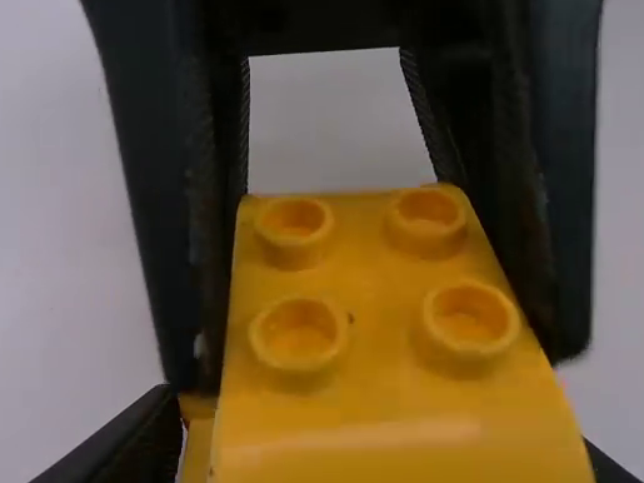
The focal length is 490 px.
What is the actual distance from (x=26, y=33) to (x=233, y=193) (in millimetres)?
250

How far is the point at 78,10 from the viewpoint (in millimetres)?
268

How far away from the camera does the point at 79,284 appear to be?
14.0 cm

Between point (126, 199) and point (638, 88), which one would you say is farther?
point (638, 88)

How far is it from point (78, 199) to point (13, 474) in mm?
88

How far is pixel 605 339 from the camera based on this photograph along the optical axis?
0.121 meters

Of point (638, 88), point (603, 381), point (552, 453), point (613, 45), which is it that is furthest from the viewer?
point (613, 45)

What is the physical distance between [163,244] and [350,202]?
0.028m

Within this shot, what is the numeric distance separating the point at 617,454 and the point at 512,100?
9.0cm

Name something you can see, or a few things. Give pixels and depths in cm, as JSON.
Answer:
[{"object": "studded yellow block", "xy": [384, 340], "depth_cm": 5.1}]

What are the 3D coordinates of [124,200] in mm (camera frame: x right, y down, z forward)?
(-66, -14, 163)

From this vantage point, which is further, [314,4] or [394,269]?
[314,4]

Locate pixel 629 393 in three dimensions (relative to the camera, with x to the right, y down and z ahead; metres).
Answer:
(0.071, 0.035, 0.111)

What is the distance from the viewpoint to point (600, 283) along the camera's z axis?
0.433 ft

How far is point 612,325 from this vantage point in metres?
0.123

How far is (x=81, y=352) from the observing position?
0.411ft

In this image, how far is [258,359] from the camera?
4.7cm

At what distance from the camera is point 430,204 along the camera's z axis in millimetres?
63
